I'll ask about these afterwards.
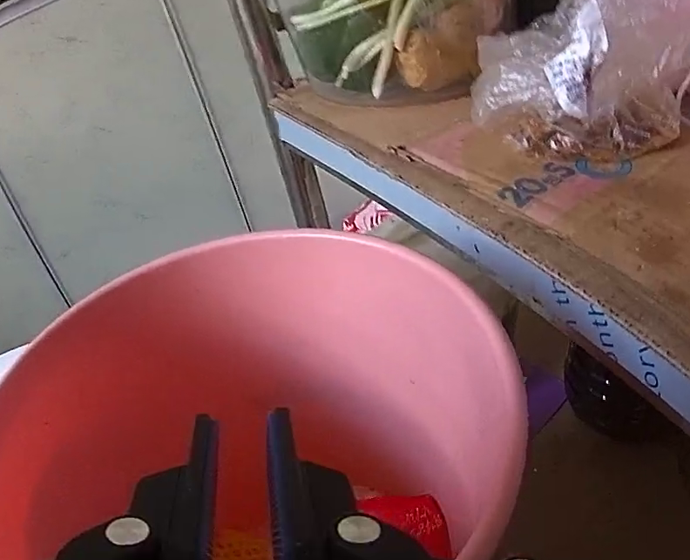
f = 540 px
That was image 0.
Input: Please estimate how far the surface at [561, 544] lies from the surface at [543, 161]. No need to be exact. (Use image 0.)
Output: Straight line: 15 in.
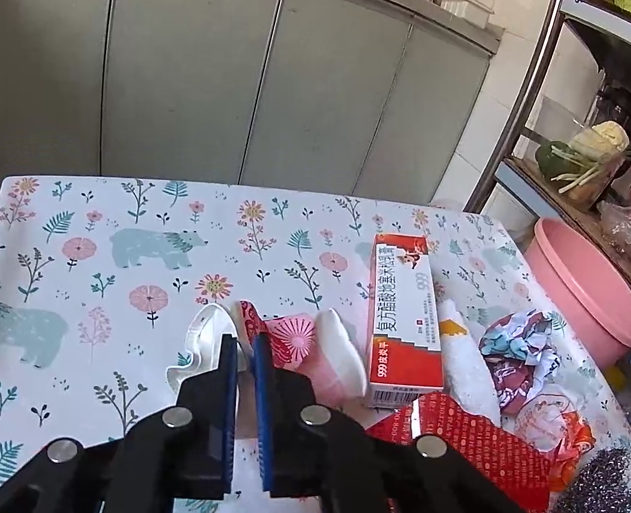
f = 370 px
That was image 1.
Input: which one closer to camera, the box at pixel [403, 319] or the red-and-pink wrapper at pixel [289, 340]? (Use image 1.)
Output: the red-and-pink wrapper
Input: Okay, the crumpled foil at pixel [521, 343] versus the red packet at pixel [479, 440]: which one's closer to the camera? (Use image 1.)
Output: Closer: the red packet
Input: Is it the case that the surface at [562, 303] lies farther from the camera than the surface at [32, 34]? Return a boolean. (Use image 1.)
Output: false
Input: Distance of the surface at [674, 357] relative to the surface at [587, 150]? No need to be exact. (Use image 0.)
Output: They're about 5 in apart.
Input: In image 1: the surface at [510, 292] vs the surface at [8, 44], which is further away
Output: The surface at [8, 44] is farther.
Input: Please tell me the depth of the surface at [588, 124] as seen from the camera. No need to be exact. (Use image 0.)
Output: About 9 in from the camera.
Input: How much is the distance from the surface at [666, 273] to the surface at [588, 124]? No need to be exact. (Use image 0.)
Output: 4 in
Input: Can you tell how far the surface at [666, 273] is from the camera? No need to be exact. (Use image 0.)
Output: 7 in or so.
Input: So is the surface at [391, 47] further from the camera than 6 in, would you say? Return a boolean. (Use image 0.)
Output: true
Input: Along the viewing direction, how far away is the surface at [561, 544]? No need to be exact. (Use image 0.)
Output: Approximately 18 in.
